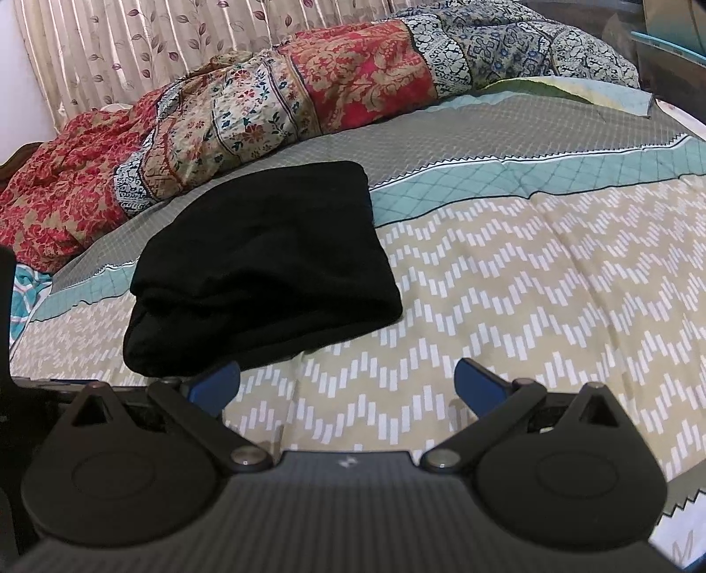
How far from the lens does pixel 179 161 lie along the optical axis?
51.5cm

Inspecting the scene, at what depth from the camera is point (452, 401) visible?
6.59 inches

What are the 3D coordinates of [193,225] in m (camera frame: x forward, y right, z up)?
(0.282, -0.142, 0.054)

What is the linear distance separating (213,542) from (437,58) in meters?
0.633

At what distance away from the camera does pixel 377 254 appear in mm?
235

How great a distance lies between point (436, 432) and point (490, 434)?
4.25 inches

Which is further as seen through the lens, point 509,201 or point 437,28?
point 437,28

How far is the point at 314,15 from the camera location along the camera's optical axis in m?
0.868

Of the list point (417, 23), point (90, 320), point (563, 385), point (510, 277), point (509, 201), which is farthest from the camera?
point (417, 23)

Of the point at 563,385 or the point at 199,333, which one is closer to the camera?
the point at 563,385

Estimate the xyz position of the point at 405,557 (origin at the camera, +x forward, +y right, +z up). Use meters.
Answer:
(0.033, 0.008, -0.038)

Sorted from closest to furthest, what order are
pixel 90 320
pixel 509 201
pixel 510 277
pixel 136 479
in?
pixel 136 479, pixel 510 277, pixel 509 201, pixel 90 320

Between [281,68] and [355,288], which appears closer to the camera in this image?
[355,288]

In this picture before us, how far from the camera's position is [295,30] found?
0.900m

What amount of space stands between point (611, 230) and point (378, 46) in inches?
18.65

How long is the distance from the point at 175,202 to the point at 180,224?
27.4 centimetres

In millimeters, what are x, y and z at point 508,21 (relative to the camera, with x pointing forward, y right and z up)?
(476, 352, 566)

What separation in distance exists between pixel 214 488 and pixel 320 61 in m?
0.586

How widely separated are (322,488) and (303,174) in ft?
1.025

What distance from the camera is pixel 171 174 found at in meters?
0.525

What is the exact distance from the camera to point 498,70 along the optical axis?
1.561 ft

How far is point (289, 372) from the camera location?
0.223 m

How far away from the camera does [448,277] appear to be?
0.766ft
